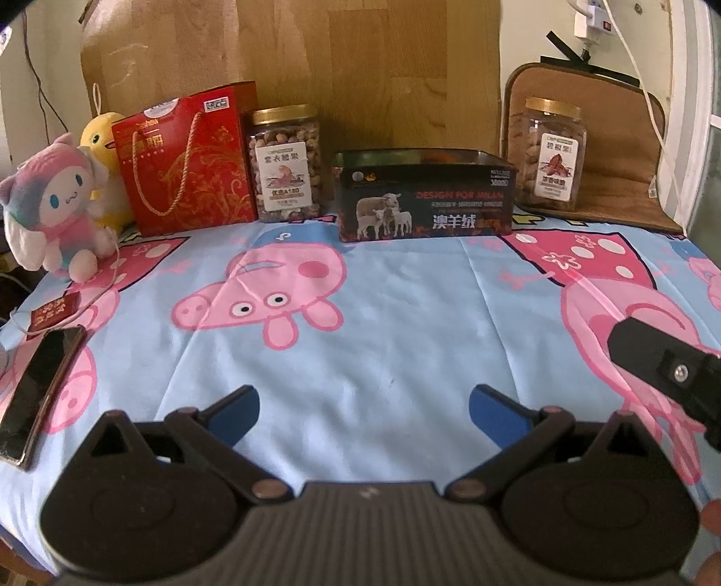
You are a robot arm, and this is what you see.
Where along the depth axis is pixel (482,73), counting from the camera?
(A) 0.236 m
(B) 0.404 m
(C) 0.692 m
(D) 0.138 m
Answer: B
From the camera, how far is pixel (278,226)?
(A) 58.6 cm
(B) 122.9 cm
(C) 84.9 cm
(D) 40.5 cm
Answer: D
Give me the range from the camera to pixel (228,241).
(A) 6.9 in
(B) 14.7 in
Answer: B
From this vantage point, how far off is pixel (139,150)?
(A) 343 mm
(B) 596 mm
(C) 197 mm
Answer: A
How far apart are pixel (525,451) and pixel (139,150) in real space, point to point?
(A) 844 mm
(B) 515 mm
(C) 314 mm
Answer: B
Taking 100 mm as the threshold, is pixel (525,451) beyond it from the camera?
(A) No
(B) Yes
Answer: A
